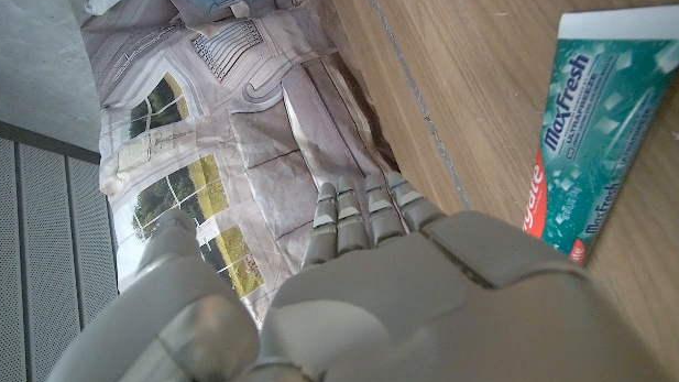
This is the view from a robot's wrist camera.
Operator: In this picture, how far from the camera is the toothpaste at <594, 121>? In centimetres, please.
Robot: approximately 13.6 centimetres
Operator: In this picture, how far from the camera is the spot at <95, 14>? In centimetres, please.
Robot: approximately 79.7 centimetres
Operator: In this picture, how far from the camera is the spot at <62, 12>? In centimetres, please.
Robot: approximately 79.1 centimetres
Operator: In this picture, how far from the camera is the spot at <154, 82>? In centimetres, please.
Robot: approximately 74.4 centimetres
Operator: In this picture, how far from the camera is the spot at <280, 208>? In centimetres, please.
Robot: approximately 59.4 centimetres
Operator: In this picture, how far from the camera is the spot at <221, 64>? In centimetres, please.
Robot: approximately 69.3 centimetres
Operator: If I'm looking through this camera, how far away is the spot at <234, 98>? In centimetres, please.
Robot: approximately 70.3 centimetres
